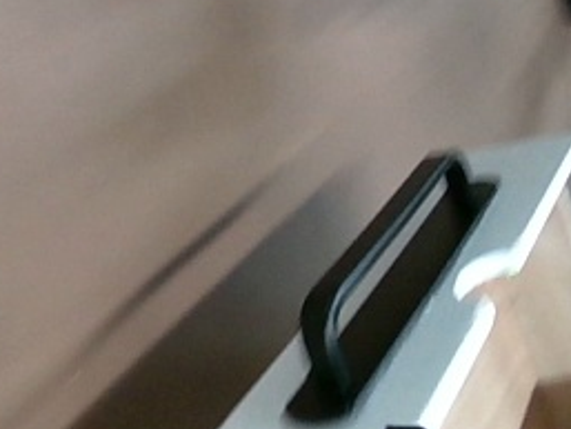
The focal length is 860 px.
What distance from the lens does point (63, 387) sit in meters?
0.40

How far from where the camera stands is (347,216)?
0.64 m

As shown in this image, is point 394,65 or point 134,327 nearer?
point 134,327

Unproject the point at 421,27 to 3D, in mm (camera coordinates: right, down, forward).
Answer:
(120, -168, 775)

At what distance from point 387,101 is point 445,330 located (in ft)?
1.22

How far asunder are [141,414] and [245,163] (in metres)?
0.17

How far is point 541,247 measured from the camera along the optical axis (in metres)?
0.53

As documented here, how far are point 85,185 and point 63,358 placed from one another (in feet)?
0.27

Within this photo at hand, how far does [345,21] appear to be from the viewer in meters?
0.66

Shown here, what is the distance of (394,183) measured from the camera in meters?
0.71

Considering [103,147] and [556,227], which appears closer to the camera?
[103,147]

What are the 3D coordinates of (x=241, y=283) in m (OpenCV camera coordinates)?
(-0.028, 0.040, 0.525)

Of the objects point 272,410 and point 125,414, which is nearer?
point 272,410

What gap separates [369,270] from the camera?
0.37m

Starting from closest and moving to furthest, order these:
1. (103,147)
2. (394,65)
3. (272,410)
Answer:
(272,410), (103,147), (394,65)

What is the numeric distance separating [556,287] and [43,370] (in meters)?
0.31

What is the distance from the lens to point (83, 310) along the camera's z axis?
41.2 centimetres

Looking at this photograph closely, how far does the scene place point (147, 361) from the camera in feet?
1.48

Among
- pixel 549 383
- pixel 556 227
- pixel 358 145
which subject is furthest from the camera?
pixel 358 145

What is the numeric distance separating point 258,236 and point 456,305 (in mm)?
191

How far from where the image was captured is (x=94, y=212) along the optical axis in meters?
0.42

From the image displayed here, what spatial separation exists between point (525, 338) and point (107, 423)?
0.911 feet

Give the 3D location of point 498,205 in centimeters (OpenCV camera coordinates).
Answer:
(10.6, -0.6, 44.7)
